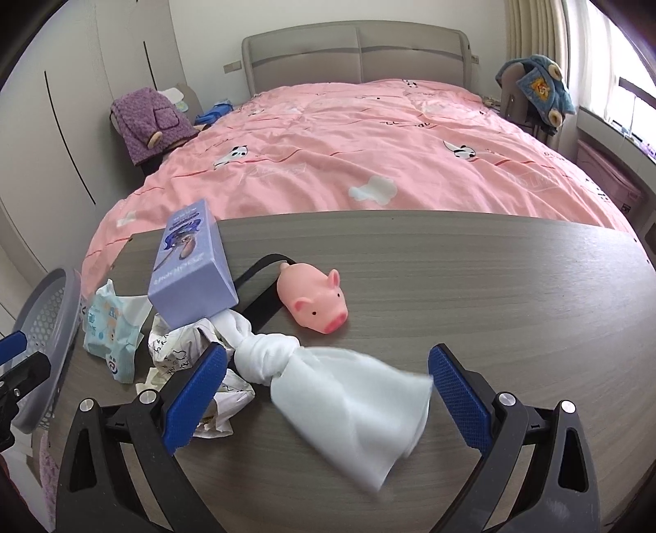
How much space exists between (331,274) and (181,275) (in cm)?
8.2

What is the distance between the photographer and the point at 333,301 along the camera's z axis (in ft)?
0.462

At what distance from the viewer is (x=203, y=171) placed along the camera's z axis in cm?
53.7

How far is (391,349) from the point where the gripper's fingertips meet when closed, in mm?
38

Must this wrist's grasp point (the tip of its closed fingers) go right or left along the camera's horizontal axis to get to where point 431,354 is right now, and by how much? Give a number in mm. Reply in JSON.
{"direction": "right", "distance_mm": 48}

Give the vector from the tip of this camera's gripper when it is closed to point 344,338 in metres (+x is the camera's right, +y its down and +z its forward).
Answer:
(0.008, 0.002, 0.019)

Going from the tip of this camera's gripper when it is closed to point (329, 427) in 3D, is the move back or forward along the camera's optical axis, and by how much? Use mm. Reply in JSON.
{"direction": "back", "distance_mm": 36}

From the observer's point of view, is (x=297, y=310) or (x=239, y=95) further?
(x=239, y=95)

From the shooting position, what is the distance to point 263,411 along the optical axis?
0.403 feet

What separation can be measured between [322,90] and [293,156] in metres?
1.201

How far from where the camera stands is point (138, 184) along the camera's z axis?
1.278 meters

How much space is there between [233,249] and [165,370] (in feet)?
0.424

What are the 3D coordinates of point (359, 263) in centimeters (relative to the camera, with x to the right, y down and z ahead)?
(2.3, -0.8, 18.5)

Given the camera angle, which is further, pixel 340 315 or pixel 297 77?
pixel 297 77

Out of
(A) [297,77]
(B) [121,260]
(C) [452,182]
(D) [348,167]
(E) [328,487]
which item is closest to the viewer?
(E) [328,487]

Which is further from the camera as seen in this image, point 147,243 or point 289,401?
point 147,243

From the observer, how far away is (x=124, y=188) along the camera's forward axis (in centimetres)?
115.9

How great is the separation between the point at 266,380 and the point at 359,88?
5.466 ft

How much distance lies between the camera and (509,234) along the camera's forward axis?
0.617 ft

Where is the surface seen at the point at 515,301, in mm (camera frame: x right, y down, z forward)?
(136, 20, 145)

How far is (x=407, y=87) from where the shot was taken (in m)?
1.320

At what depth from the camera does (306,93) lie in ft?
4.131

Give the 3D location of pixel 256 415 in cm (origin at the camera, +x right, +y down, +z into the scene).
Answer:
(-4.1, 7.9, 12.1)

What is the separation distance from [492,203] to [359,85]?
5.155 ft

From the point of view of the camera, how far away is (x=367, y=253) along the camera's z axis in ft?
0.627

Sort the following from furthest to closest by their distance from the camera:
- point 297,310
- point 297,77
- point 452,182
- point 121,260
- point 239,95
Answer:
point 239,95 > point 297,77 > point 452,182 > point 121,260 > point 297,310

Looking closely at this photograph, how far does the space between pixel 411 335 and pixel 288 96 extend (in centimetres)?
161.9
